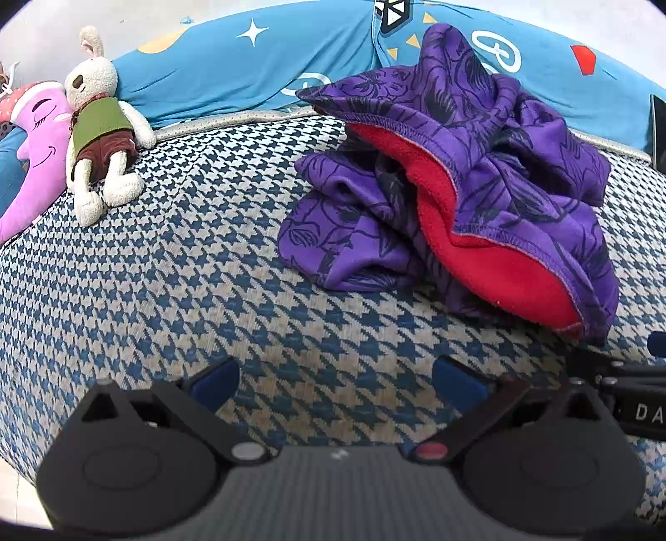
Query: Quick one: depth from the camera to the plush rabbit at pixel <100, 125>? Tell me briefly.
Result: 30.7 cm, roughly.
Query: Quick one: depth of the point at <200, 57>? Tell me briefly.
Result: 34.4 cm or so.
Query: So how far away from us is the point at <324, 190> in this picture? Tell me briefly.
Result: Around 20.5 cm.
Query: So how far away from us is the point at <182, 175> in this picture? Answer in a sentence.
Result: The depth is 32.6 cm.
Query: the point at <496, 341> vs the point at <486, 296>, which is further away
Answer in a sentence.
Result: The point at <496, 341> lies farther out.
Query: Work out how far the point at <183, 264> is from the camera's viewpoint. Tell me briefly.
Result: Roughly 24.4 cm.
